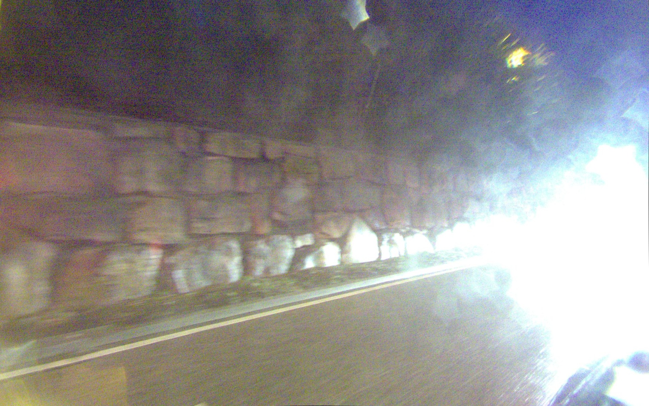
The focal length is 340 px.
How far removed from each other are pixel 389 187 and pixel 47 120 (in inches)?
264

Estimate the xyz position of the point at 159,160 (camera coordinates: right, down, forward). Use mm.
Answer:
(-2387, -555, 4975)

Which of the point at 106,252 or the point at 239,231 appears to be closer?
the point at 106,252

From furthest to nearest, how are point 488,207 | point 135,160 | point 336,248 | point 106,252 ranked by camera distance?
point 488,207
point 336,248
point 135,160
point 106,252

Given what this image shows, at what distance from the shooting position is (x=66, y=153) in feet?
14.3

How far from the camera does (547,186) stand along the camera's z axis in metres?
15.4

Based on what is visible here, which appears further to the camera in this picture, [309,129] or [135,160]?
[309,129]

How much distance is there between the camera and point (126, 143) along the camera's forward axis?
4.84 metres

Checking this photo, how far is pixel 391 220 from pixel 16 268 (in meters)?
6.93

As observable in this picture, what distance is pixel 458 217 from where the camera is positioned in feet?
34.8

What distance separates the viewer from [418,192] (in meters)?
9.37

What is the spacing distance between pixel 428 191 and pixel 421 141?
7679mm

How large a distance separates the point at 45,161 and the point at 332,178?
4860 millimetres

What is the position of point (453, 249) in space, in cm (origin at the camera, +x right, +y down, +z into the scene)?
(377, 137, 946)

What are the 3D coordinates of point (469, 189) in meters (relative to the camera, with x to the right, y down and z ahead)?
(4.97, -0.32, 11.21)

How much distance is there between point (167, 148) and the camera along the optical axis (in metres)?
5.15

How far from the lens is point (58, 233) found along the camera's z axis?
4.15 meters

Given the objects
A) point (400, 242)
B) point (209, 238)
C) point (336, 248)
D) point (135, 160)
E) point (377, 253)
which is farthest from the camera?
point (400, 242)

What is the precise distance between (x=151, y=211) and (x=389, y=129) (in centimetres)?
1486

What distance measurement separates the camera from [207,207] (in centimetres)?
539

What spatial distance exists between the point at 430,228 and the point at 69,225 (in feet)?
27.7

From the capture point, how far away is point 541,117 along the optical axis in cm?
2419
